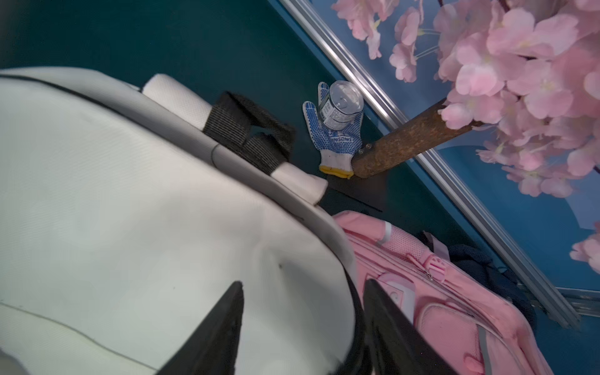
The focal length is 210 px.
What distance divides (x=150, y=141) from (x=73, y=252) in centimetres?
7.7

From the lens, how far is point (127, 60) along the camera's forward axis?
35.0cm

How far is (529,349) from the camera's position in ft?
1.068

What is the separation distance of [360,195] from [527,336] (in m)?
0.329

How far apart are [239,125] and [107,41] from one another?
381mm

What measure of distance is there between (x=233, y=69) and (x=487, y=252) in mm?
705

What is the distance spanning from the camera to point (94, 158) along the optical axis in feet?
0.384

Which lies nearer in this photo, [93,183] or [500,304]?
[93,183]

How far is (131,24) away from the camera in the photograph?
0.372 m

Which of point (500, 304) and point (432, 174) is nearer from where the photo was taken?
point (500, 304)

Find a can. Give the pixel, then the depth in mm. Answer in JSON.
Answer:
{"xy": [341, 104], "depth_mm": 429}

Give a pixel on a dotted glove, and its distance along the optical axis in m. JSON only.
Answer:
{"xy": [337, 139], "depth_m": 0.456}

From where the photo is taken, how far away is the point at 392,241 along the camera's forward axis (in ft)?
1.175

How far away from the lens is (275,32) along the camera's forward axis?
50.3 centimetres

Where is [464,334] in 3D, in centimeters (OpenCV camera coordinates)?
(25.3, 21.9, 32.0)

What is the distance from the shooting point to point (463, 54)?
0.548ft

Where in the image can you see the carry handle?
(250,133)

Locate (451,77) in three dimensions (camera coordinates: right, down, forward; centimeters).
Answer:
(13.8, -8.7, 19.0)

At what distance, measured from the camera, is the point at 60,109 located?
0.110m

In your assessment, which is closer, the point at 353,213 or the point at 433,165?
the point at 353,213
